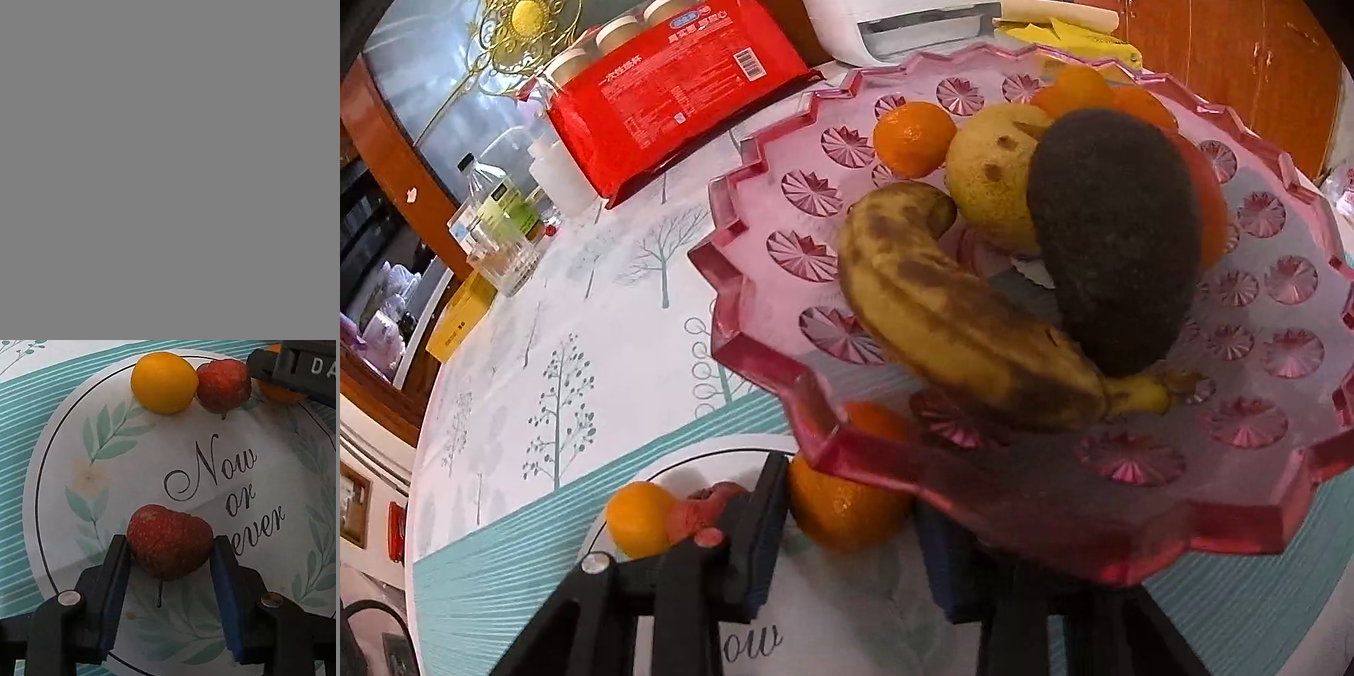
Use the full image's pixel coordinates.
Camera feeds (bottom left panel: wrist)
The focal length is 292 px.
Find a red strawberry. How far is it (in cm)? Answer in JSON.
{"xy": [170, 548], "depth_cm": 10.4}
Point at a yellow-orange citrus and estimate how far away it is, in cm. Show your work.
Location: (164, 382)
Edges: (132, 370), (194, 395)
Apparent size = √((194 − 132)² + (395 − 370)²) = 67 px
Actual size ≈ 3.4 cm
Depth = focal length × actual size / apparent size = 292 × 3.4 / 67 = 14.8 cm
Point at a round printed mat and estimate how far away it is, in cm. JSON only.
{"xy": [319, 510], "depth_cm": 15.9}
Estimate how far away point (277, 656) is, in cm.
5.4
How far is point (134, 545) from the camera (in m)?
0.109
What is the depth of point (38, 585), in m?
0.114
